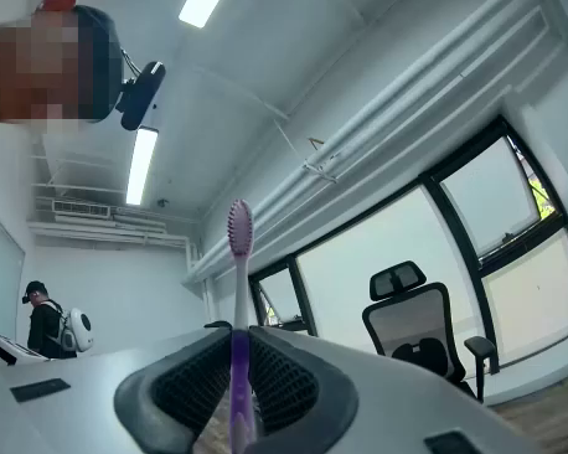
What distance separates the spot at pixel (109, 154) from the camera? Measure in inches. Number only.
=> 68.4
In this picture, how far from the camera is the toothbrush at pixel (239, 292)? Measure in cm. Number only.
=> 11.0
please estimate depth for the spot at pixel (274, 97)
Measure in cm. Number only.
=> 204.9
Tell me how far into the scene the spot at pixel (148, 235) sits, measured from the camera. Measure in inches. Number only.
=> 103.2
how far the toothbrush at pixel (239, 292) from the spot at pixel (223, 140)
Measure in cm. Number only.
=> 270.1
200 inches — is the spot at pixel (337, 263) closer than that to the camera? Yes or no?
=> Yes
